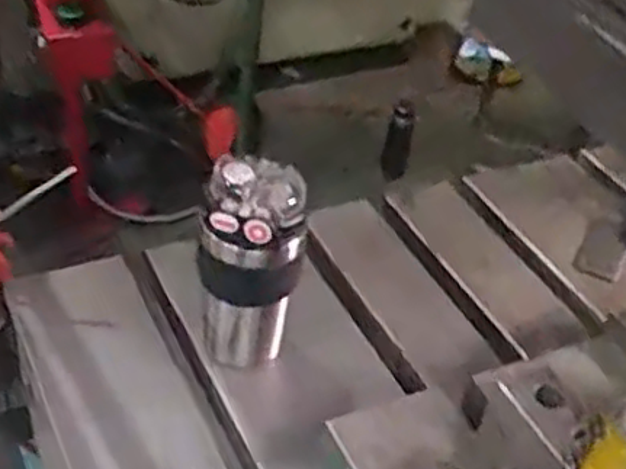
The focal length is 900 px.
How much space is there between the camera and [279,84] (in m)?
2.415

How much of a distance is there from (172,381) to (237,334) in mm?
72

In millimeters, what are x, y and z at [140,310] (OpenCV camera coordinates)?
(-152, 66, 778)

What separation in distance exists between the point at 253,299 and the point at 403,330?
6.05 inches

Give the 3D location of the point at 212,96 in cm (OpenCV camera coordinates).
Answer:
(-27.5, -37.7, 245.7)

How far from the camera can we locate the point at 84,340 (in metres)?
0.755

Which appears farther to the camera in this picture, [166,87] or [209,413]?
[166,87]

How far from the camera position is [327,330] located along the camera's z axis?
77.5cm

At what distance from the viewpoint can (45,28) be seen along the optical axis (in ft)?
5.491

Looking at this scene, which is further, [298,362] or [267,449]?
[298,362]

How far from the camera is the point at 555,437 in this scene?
0.599 m

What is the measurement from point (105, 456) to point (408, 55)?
6.948ft

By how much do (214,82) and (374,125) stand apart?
0.528m

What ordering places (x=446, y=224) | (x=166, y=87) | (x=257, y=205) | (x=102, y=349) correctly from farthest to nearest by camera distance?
(x=166, y=87)
(x=446, y=224)
(x=102, y=349)
(x=257, y=205)

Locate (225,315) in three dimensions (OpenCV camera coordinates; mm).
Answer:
(-72, 67, 736)

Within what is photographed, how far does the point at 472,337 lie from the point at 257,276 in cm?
21.9

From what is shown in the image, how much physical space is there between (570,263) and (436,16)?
1.753 metres

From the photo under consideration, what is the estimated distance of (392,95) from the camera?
266.3 cm

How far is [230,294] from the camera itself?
2.340 ft

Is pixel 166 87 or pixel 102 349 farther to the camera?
pixel 166 87

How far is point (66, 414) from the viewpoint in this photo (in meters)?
0.689

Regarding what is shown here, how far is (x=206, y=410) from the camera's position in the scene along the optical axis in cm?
69.3

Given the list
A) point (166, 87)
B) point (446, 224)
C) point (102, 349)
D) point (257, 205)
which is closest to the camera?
point (257, 205)
